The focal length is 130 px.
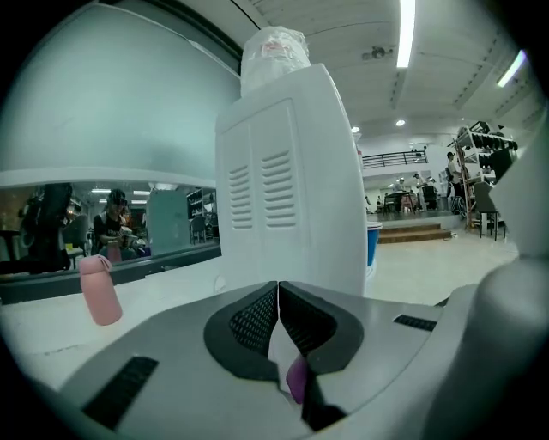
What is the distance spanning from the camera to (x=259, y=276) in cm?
22.1

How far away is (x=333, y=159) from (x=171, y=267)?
2.034 feet

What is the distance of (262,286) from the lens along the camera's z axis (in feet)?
0.311

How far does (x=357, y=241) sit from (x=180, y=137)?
0.842 m

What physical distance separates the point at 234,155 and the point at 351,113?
3646mm

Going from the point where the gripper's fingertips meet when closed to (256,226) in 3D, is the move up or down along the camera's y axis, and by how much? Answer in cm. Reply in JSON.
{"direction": "up", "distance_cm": 4.2}

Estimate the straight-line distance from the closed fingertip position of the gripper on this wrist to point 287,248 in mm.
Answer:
83

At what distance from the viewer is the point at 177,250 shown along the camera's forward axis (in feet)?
1.945

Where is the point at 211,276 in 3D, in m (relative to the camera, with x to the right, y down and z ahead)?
(-0.219, 0.195, 0.399)

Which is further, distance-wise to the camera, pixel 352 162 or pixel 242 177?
pixel 242 177

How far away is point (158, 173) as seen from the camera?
0.444 m

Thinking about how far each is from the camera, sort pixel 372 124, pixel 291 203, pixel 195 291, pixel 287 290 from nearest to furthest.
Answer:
pixel 287 290 → pixel 291 203 → pixel 195 291 → pixel 372 124

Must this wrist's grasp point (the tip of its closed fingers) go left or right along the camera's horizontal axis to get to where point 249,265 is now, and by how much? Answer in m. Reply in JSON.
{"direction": "left", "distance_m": 0.057}

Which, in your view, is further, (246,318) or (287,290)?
(287,290)

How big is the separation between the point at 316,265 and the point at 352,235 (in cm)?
6.2

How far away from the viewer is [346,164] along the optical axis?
0.144m

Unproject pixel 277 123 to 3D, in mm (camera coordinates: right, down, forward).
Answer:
(4, -159, 185)

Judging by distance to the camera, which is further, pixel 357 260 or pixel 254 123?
pixel 254 123

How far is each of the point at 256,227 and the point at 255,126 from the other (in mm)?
184

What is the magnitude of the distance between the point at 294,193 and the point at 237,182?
0.119 m

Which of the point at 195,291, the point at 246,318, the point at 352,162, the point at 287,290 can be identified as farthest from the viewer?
the point at 195,291

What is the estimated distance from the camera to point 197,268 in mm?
461

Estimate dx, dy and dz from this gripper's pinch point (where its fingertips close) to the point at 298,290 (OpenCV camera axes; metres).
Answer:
(0.009, -0.001, -0.023)

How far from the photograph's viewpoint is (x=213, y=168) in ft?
2.339

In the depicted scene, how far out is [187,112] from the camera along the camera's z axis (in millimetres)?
532

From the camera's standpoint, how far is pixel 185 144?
0.554 m

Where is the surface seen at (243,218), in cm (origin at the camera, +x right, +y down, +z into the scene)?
(-5.9, -0.2, 23.4)
